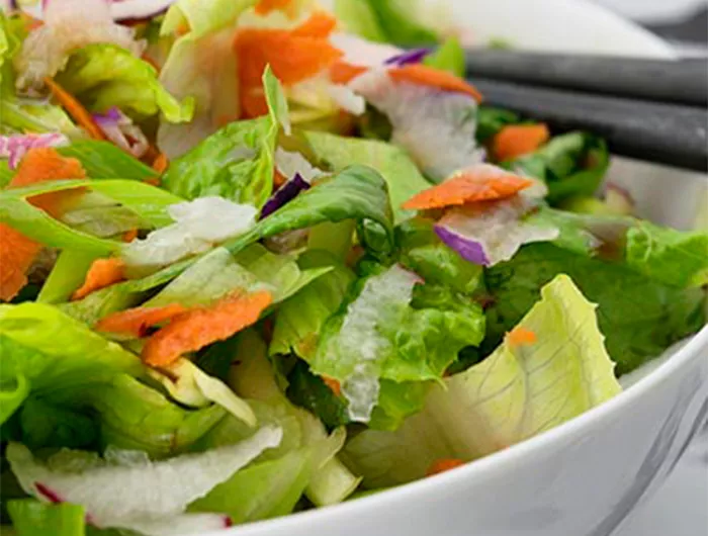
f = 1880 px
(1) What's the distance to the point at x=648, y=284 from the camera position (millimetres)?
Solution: 497 mm
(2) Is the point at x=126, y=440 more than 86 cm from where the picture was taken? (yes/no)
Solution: No
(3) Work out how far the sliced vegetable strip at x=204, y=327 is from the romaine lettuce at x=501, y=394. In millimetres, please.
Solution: 71 mm
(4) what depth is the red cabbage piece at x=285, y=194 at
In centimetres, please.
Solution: 46.0 cm
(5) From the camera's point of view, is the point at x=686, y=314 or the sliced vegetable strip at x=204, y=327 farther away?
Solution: The point at x=686, y=314
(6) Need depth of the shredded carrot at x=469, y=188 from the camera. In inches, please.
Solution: 19.0 in
